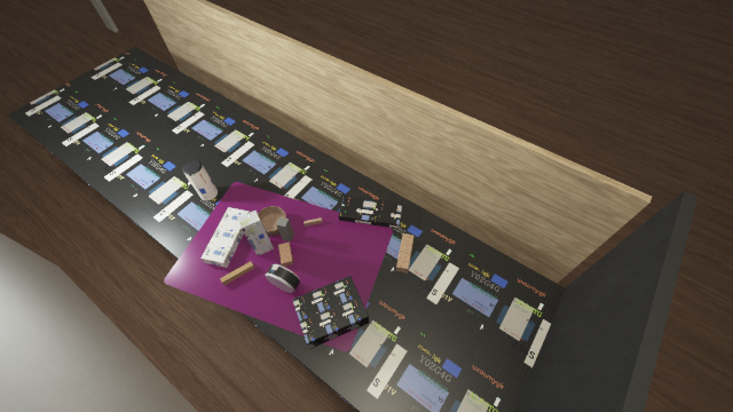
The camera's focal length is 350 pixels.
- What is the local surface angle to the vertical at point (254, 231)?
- approx. 0 degrees
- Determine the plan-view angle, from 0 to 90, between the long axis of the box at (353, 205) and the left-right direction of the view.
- approx. 10 degrees
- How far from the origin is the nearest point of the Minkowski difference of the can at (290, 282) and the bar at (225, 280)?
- approx. 0.063 m
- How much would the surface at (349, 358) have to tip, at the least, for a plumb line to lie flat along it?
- approx. 90 degrees
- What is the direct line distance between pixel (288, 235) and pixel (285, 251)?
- approx. 0.044 m
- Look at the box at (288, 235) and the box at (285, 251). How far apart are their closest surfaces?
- approx. 0.012 m
